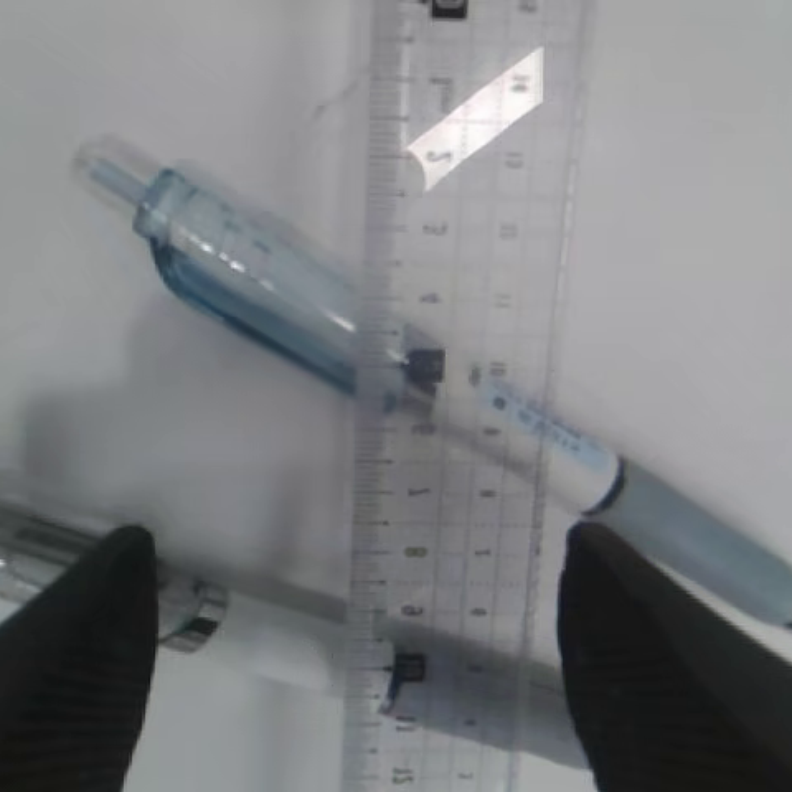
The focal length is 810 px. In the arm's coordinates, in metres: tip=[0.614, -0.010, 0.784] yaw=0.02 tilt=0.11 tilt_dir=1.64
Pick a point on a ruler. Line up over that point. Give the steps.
Ruler: pixel (472, 78)
Going straight down, the gripper lands at: (358, 541)
Offset right in the picture: about 0.015 m
Offset up in the picture: about 0.073 m
Picture right, in the arm's axes = (cos(yaw), sin(yaw)) = (cos(0.02), sin(0.02)) = (1.000, 0.020)
Picture up, in the arm's axes = (-sin(yaw), cos(yaw)) = (-0.020, 1.000)
Move = offset right * picture right + offset up * picture up = 0.015 * (1.000, 0.020) + 0.073 * (-0.020, 1.000) = (0.014, 0.073) m
New position = tip + move = (0.614, -0.010) + (0.014, 0.073) = (0.628, 0.063) m
Distance to move = sqrt(0.014^2 + 0.073^2) = 0.074 m
Lined up to begin with (within 0.02 m)? 0.074 >= 0.02, so no
